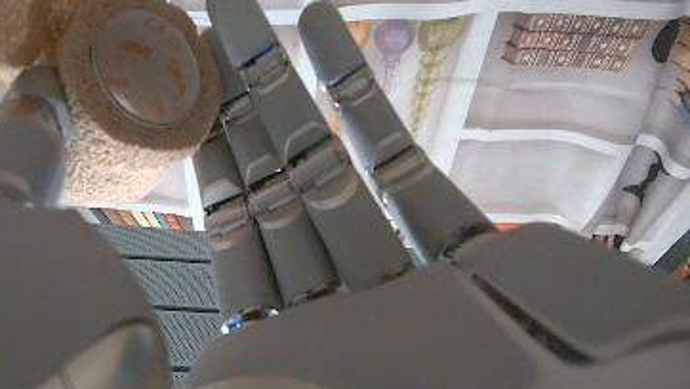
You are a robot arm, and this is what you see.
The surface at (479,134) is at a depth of 65.7 cm.
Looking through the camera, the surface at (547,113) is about 64.7 cm away.
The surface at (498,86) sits 61.2 cm from the camera.
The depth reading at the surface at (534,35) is 57.4 cm.
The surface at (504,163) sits 69.6 cm from the camera.
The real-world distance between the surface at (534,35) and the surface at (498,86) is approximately 6.7 cm.
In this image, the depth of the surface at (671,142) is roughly 69.6 cm.
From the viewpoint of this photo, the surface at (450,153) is 67.4 cm away.
